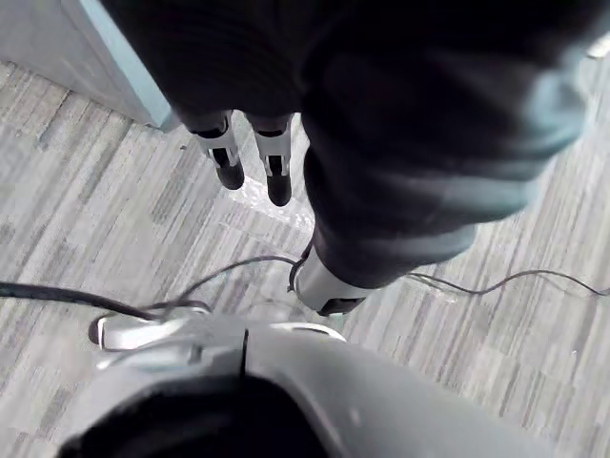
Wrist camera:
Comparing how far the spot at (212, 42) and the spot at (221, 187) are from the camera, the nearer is the spot at (212, 42).
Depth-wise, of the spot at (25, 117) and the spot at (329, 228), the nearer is the spot at (329, 228).
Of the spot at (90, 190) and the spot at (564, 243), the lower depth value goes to the spot at (90, 190).
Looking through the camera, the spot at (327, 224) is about 9.0 cm away.
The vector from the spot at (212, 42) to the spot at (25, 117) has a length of 75.1 cm.
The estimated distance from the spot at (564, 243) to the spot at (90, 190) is 112.3 cm.
